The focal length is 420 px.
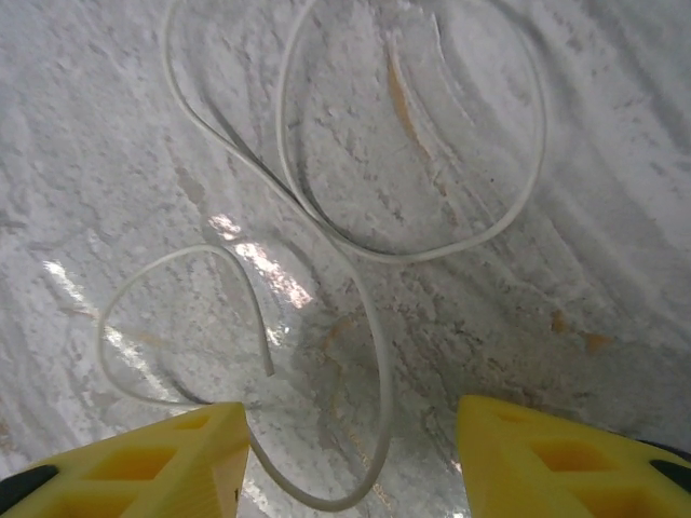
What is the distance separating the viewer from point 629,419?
0.277 ft

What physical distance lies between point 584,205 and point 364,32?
0.190 feet

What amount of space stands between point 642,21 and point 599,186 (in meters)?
0.030

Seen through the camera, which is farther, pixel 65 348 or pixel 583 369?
pixel 65 348

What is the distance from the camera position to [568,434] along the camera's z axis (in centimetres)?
7.2

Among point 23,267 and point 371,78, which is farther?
point 23,267

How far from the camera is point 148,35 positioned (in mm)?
106

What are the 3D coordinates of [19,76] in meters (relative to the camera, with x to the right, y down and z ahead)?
(-0.094, -0.053, 0.120)

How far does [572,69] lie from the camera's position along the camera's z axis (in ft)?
0.261

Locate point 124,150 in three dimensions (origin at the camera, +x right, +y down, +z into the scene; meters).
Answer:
(-0.060, -0.029, 0.113)

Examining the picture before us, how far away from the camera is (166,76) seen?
10.5cm

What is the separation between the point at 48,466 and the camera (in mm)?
65

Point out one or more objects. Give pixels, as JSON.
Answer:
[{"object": "loose cable", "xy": [400, 259]}]

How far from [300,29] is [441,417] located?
9.3 cm

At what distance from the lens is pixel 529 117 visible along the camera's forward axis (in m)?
0.083

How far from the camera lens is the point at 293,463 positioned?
4.31 inches

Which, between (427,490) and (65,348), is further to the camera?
(65,348)

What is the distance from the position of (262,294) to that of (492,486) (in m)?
0.065
